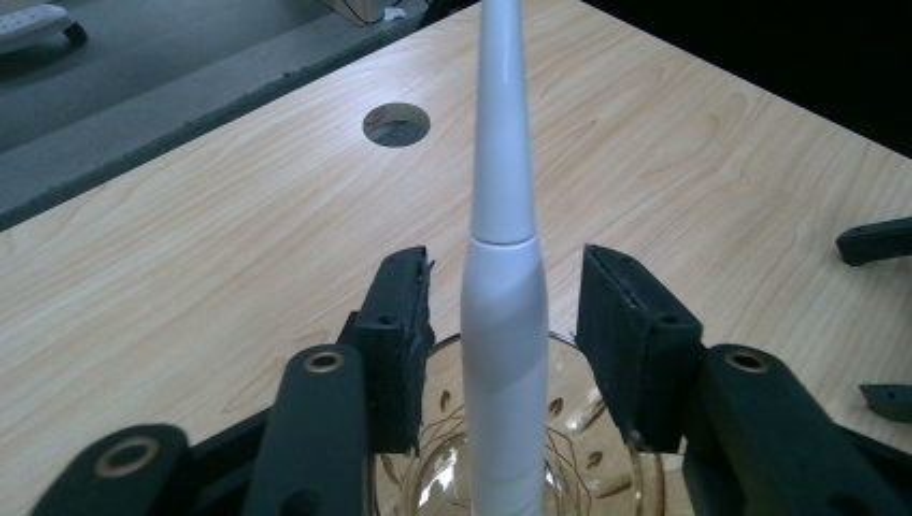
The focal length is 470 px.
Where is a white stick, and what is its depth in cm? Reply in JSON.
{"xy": [504, 295], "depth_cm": 9.1}
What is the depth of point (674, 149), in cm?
33.4
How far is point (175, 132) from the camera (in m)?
1.180
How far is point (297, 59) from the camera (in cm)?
137.0
